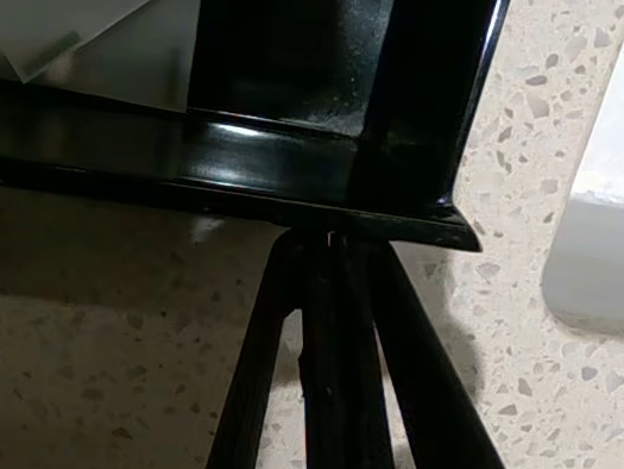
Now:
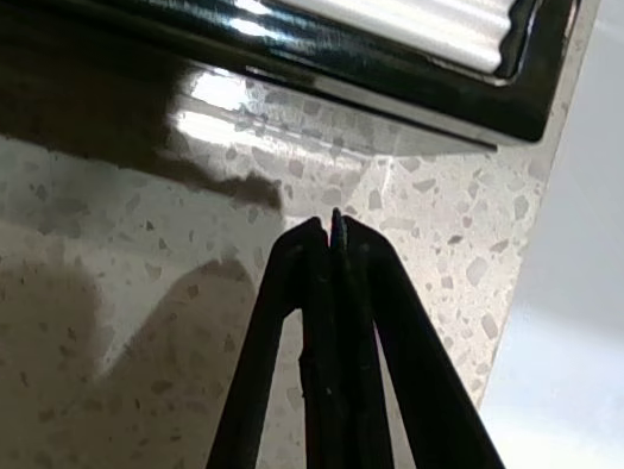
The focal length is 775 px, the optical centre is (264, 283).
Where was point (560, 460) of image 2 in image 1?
out of view
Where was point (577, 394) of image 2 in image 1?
out of view
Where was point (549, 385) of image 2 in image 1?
out of view
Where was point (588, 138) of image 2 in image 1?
out of view
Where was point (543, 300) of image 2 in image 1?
out of view
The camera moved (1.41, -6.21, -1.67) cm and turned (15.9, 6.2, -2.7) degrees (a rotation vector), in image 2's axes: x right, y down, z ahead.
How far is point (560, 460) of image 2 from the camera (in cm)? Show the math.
Same point in image 1: out of view, so can't triangulate
Depth ≈ 35.5 cm
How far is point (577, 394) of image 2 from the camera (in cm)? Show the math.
Same point in image 1: out of view, so can't triangulate
Depth ≈ 35.9 cm
